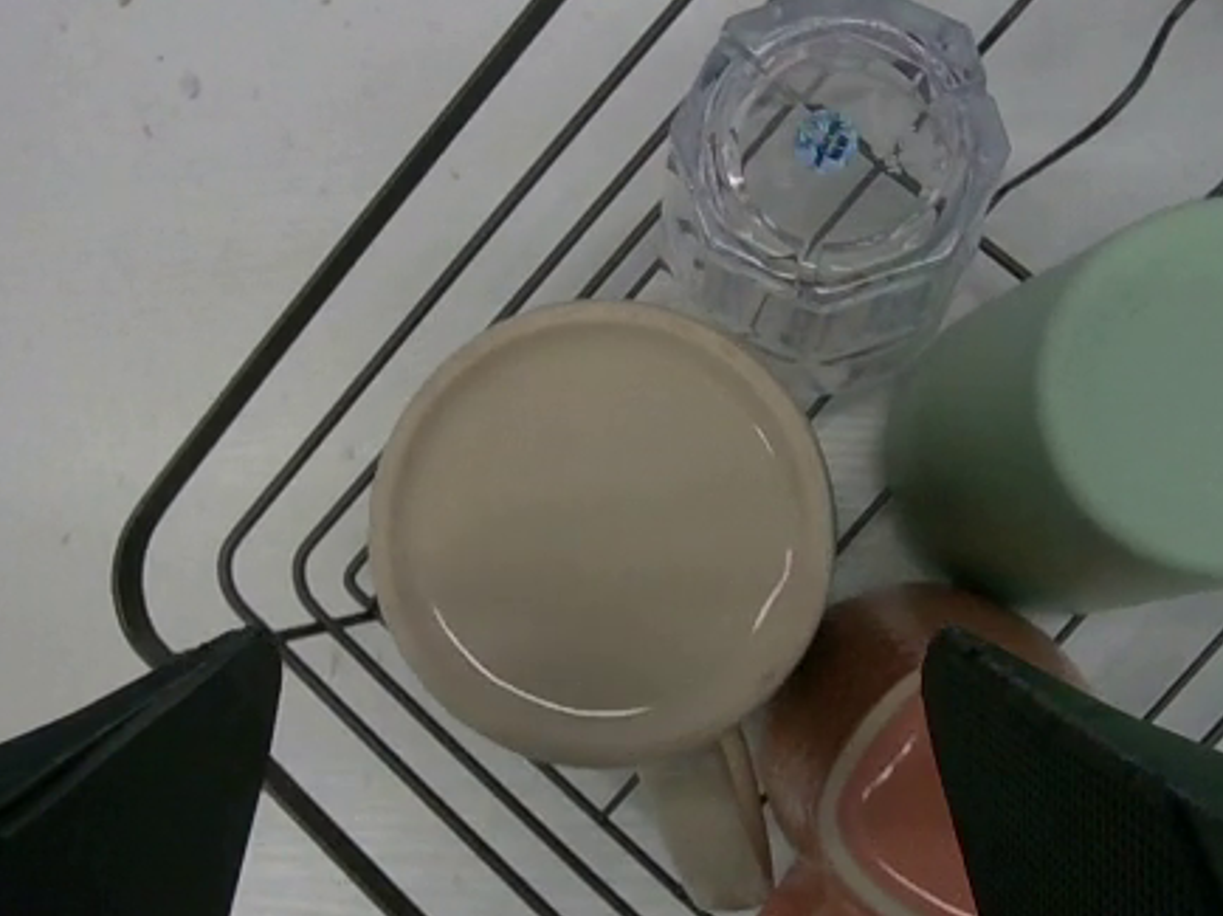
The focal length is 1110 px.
> How much jaw opening does the mug at <601, 531> require?
71 mm
> Estimate how far from the lens the handle at <703, 793> is.
220 mm
> Need the closer of the mint green tumbler and the dish rack to the camera.
the mint green tumbler
